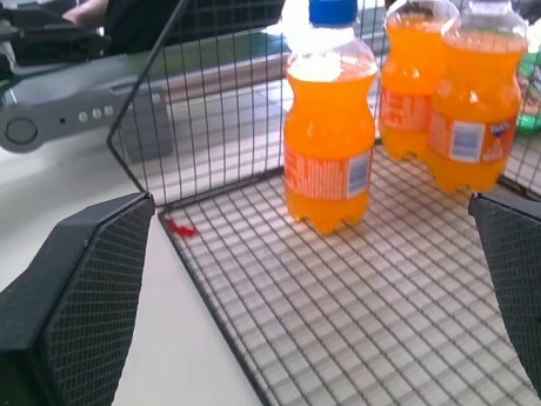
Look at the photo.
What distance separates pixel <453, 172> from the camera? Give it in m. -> 0.351 m
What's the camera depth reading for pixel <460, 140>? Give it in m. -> 0.335 m
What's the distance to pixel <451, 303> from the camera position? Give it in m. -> 0.282 m
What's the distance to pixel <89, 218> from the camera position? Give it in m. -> 0.077 m
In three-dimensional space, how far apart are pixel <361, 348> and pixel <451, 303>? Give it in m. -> 0.066 m
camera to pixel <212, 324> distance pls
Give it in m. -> 0.277 m
